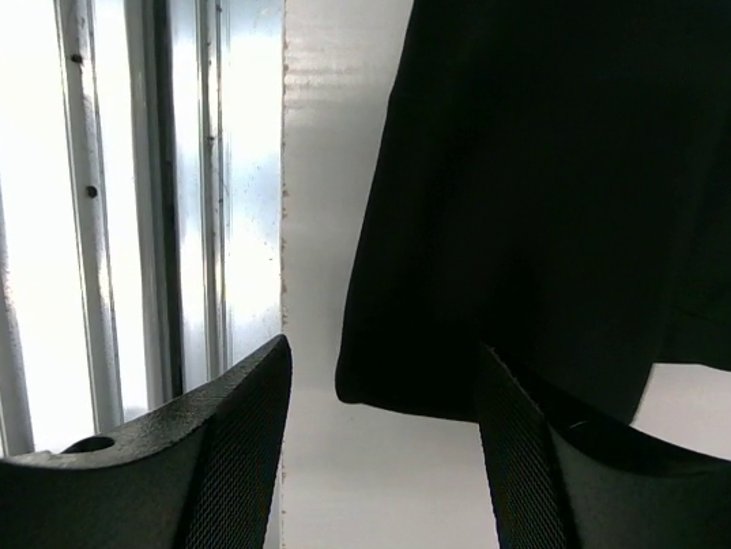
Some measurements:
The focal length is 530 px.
Query: how far away is the spot at 102,294 from the camera in this shot
Measure in cm. Tell me briefly.
Result: The camera sees the spot at 102,294 at a depth of 17.4 cm.
Query: What is the distance between the spot at 166,443 and the spot at 353,97, measured point to point (cm)? Tell me briefly.
Result: As the crow flies, the spot at 166,443 to the spot at 353,97 is 11.9 cm.
Query: Is the spot at 166,443 nearer to the point the photo was taken from than the spot at 353,97? Return a boolean.
Result: true
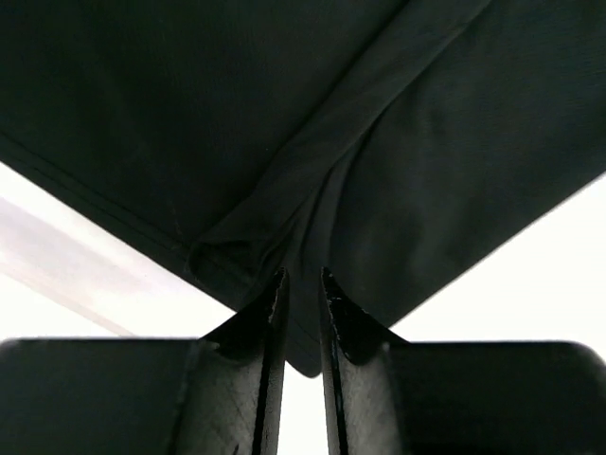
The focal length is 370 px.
Query: how far away is the spot at 552,304 from the camera in this shot
Measure in cm. Tell me briefly.
Result: The camera sees the spot at 552,304 at a depth of 18.4 cm.
Query: What is the distance between the spot at 411,215 and the spot at 202,256, measured point to point (cm)? Tell me briefly.
Result: As the crow flies, the spot at 411,215 to the spot at 202,256 is 9.8 cm.
Query: Is the spot at 471,427 nearer to the point the photo was taken from than the spot at 249,277? Return a boolean.
Result: true
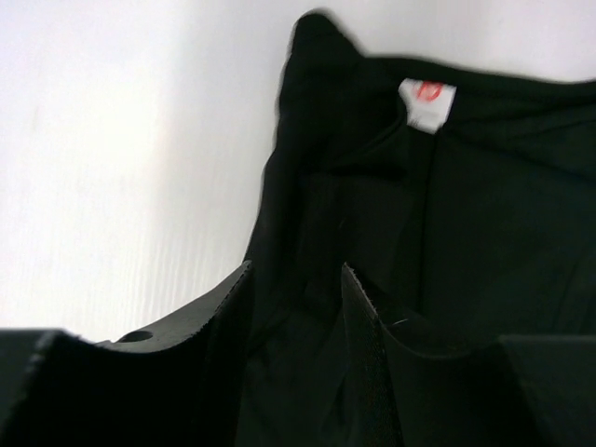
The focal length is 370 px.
Query: how far away is the spot at 25,280 from the camera in this shot
Measure in cm. Tell me briefly.
Result: The camera sees the spot at 25,280 at a depth of 23.6 cm.
Query: What is the distance between the spot at 381,131 and the spot at 459,184, measured point to point (cm)? Tell me briefly.
Result: As the crow flies, the spot at 381,131 to the spot at 459,184 is 5.3 cm.
Query: Is the spot at 459,184 nearer to the point the photo was taken from than the spot at 38,298? Return a boolean.
Result: true
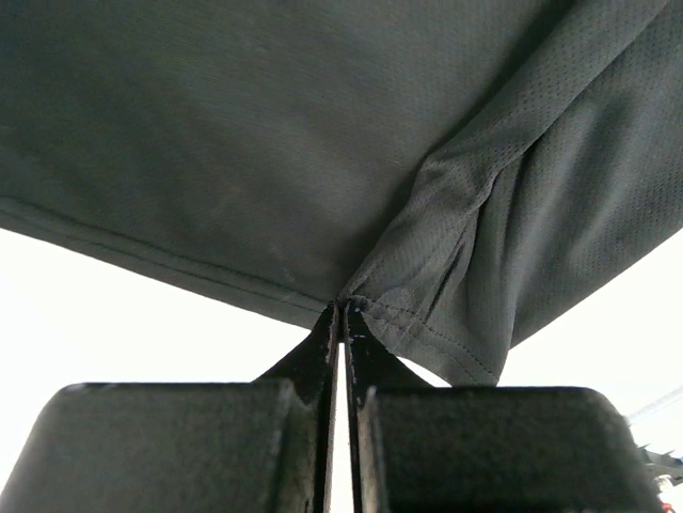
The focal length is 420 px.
Query: how far away is the spot at 76,315 from the camera in this shot
Measure in cm. Tell me briefly.
Result: The camera sees the spot at 76,315 at a depth of 16.1 cm.
Query: What is the distance between the spot at 222,260 and the spot at 76,315, measured point to point (cm)? Tell me briefly.
Result: As the crow flies, the spot at 222,260 to the spot at 76,315 is 6.6 cm.
Query: Is the spot at 52,197 nearer to the point the photo was taken from than the spot at 33,19? Return a boolean.
Result: false
